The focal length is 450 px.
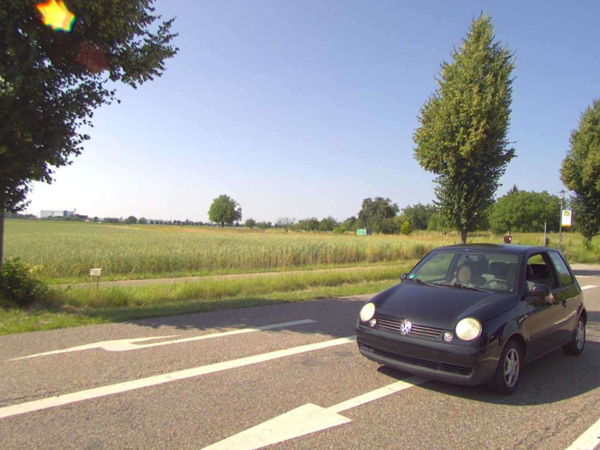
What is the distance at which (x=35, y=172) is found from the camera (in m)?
8.31

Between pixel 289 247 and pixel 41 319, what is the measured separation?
583 inches

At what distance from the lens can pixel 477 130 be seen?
19837 mm

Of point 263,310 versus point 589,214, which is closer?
point 263,310

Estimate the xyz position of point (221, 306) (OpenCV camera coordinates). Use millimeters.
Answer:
(-1634, 1623, 9178)

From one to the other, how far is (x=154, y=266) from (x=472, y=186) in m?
14.2

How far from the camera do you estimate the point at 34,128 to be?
857 cm

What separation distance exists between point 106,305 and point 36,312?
5.68 ft

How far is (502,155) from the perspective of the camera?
2040 centimetres

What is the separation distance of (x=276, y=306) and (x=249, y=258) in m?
10.2

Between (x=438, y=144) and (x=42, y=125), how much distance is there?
17.6m

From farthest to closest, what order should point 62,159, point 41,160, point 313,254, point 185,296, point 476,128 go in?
1. point 313,254
2. point 476,128
3. point 185,296
4. point 62,159
5. point 41,160

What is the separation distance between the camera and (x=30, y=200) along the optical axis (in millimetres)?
8556

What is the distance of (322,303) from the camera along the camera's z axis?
10057 mm

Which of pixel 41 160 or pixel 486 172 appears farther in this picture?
pixel 486 172

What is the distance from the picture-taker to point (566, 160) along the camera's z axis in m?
35.5

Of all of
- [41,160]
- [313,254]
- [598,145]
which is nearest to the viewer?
[41,160]

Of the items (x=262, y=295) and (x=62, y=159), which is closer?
(x=62, y=159)

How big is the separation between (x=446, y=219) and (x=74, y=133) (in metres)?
17.1

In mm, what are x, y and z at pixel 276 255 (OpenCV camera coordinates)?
(-1113, 1336, 20556)

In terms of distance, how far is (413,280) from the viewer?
5.58 meters

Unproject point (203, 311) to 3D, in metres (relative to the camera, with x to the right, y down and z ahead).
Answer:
(-1.90, 1.65, 8.74)

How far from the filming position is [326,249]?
2334 cm
